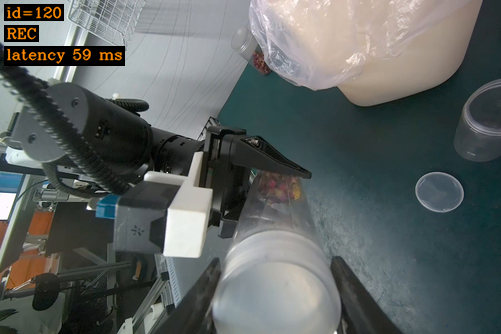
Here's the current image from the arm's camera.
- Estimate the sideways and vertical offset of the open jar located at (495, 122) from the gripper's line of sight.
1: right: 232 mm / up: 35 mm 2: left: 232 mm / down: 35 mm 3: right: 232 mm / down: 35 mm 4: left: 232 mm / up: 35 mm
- 1
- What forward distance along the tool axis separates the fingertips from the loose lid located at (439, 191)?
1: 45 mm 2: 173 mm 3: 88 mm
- 2
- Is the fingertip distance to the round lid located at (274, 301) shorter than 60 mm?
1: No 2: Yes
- 2
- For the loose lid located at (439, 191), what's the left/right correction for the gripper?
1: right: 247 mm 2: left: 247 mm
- 1
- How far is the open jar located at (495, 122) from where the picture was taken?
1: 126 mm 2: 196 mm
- 2
